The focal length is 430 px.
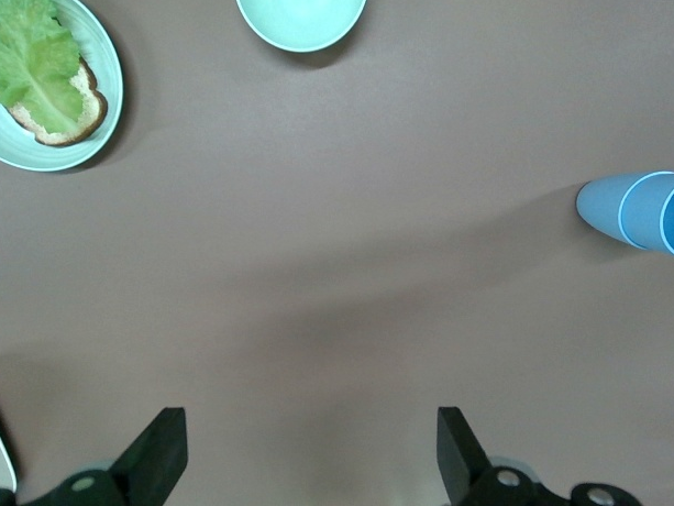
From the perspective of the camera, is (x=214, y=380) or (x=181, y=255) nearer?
(x=181, y=255)

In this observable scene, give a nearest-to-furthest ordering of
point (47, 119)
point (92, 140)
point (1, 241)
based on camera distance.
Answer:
point (47, 119), point (92, 140), point (1, 241)

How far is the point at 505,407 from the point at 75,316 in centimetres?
58.3

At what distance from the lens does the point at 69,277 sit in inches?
21.16

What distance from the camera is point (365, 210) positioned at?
1.701ft

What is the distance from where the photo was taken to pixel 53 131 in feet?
1.513

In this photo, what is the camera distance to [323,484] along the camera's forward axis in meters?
0.603

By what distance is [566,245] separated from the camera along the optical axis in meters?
0.527

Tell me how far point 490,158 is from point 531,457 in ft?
1.376

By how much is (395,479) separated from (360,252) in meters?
0.334

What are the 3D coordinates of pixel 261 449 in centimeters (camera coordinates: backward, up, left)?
(-59.1, -27.4, 10.6)

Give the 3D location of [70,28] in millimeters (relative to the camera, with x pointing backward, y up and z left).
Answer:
(-467, 247, 292)

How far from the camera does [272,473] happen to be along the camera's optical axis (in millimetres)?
599

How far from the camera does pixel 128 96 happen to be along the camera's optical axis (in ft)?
1.610

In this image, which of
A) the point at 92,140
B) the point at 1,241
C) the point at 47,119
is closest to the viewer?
the point at 47,119

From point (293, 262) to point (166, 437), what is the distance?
401 millimetres

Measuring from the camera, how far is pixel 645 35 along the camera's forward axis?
475 mm

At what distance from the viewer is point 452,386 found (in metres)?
0.569

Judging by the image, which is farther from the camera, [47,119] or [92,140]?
[92,140]

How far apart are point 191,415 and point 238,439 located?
0.235ft

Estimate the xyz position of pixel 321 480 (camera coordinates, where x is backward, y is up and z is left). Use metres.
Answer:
(-0.601, -0.323, 0.022)

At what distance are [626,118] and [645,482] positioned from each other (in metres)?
0.508

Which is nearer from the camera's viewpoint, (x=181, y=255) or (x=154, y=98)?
(x=154, y=98)
